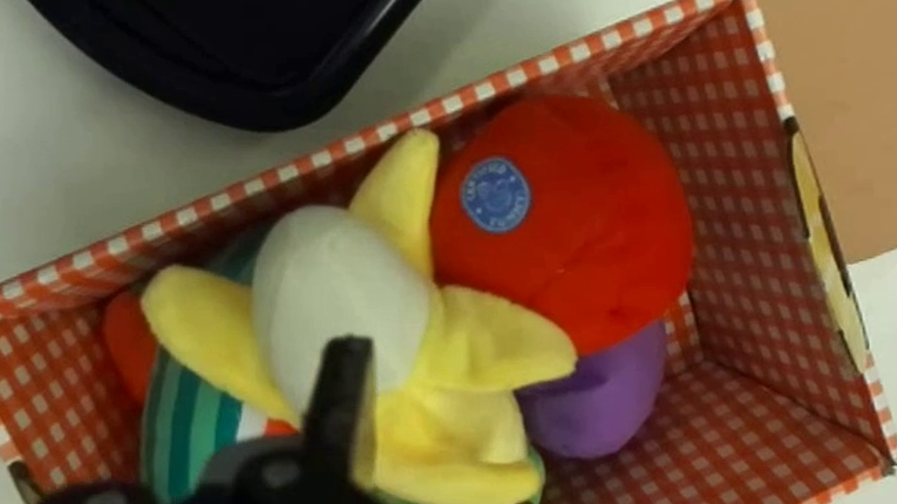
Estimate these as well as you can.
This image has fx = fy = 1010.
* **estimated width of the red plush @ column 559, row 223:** 78 mm
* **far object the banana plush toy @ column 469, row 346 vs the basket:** the basket
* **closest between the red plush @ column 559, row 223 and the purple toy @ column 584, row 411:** the red plush
